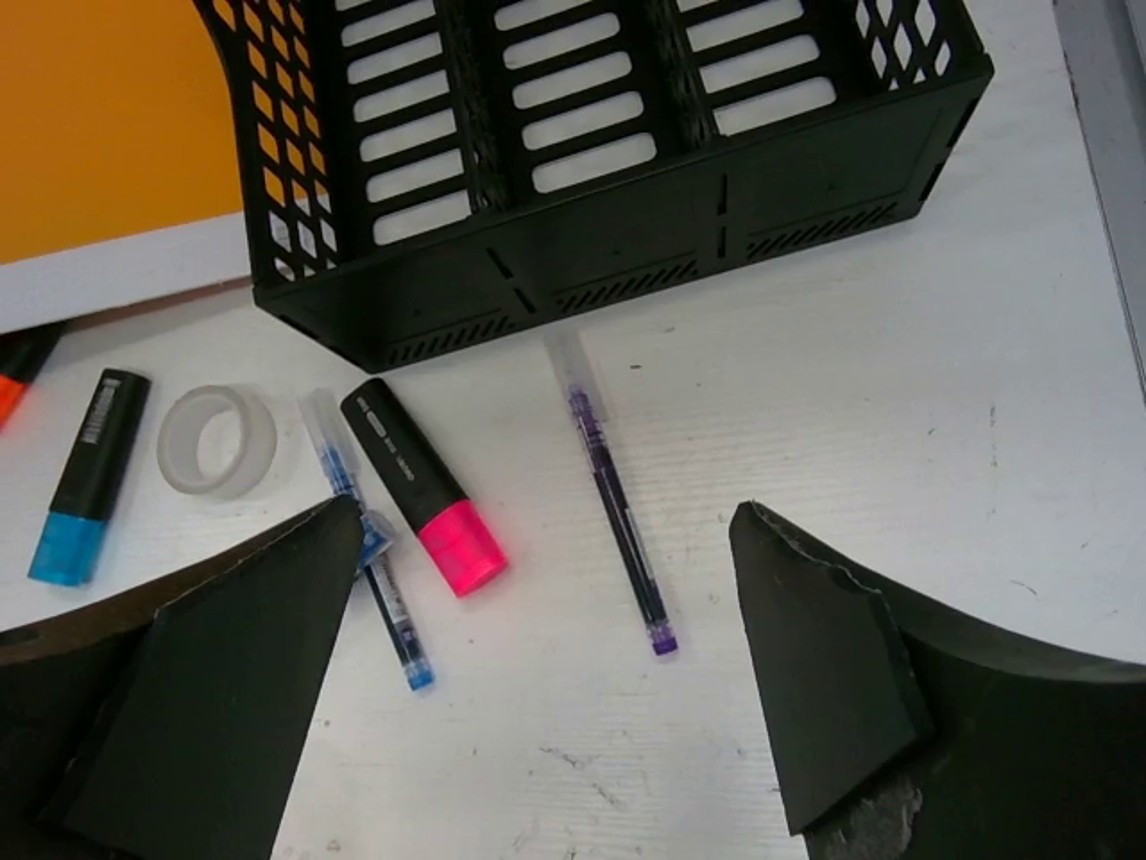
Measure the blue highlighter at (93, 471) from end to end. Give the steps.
Actual span ≈ 10.4 cm
Edge pixels: (56, 584), (127, 372)
Apparent span = sqrt((127 - 56)^2 + (584 - 372)^2) = 224 px
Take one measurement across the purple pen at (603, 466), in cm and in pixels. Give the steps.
Actual span ≈ 14.2 cm
Edge pixels: (559, 334), (666, 655)
Apparent span = sqrt((666 - 559)^2 + (655 - 334)^2) = 338 px
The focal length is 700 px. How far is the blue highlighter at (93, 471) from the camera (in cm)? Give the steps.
Depth = focal length * actual span / apparent span = 700 * 10.4 / 224 = 32.5 cm
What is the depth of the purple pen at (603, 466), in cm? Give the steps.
Depth = focal length * actual span / apparent span = 700 * 14.2 / 338 = 29.4 cm
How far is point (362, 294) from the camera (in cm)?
25.5
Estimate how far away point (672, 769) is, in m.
0.267
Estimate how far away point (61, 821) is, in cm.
6.7
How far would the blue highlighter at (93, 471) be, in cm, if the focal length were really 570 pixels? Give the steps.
Depth = focal length * actual span / apparent span = 570 * 10.4 / 224 = 26.5 cm
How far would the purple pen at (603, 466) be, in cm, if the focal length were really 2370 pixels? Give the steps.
Depth = focal length * actual span / apparent span = 2370 * 14.2 / 338 = 99.6 cm
